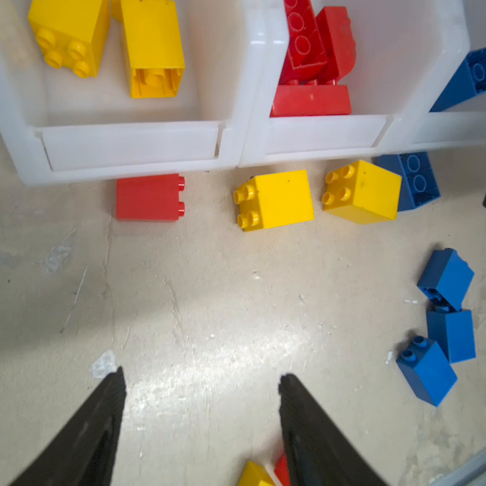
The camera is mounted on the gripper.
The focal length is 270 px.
Suppose a tracker confused the two and placed the blue lego near column 423, row 363 at the small yellow brick near column 69, row 24's location. In the image, is its error toward the left or right?

left

Does `assert z(the small yellow brick near column 69, row 24) >= z(the blue lego near column 423, row 363)` pass, with z the distance along the camera's optical axis?

no

From the camera's view, is it untrue that the blue lego near column 423, row 363 is not to the right of the small yellow brick near column 69, row 24?

yes

A robot ignoring depth compares the image sizes of the small yellow brick near column 69, row 24 and the blue lego near column 423, row 363. Would it underestimate or overestimate the true size of the blue lego near column 423, row 363 relative to the small yellow brick near column 69, row 24?

underestimate

